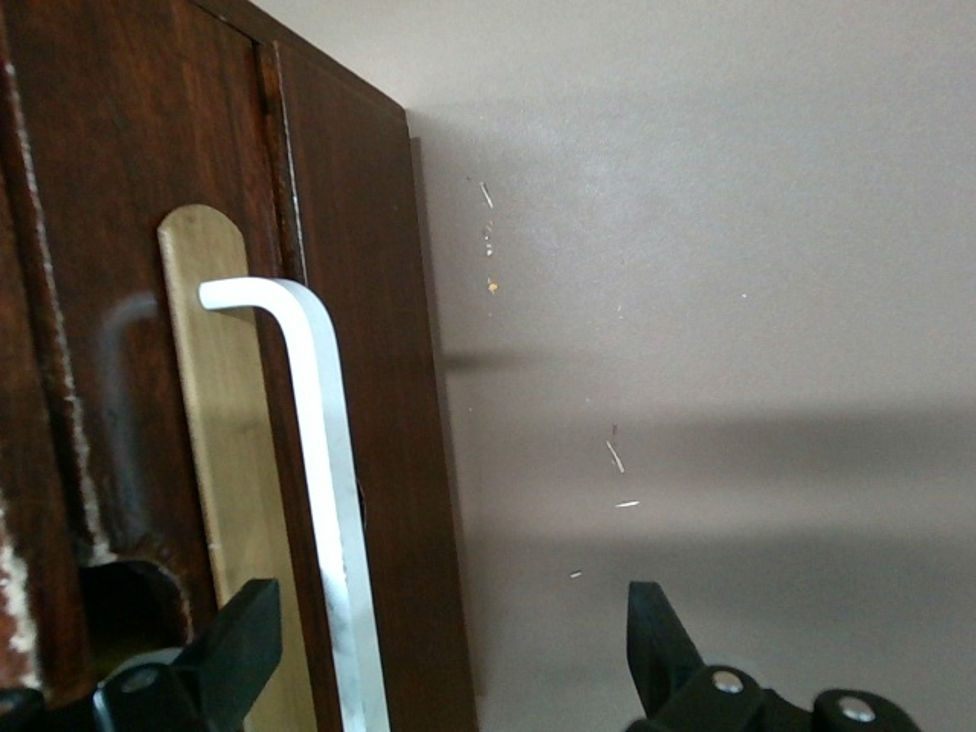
image from the wrist: is it up or down to get on the white U-shaped handle
Return JSON. -> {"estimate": "up"}
What's the distance from my viewpoint to the white U-shaped handle in meters? Return JSON. -> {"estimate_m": 0.149}
Quick one: lateral offset from the jaws to the white U-shaped handle in meters? Return JSON. Positive means right. -> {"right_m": -0.040}
